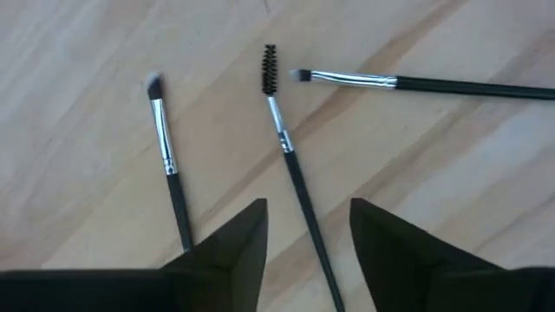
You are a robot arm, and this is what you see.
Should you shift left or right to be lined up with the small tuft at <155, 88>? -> Left, no doubt.
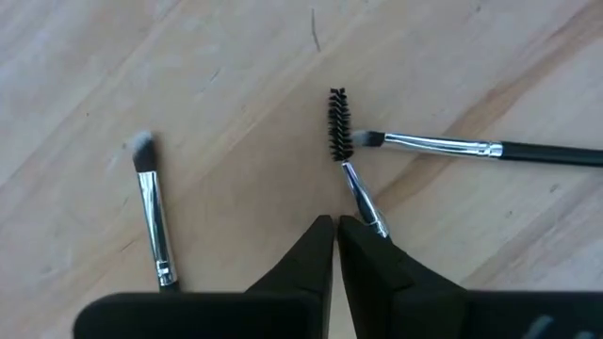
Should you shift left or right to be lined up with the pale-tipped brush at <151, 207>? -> Left, no doubt.
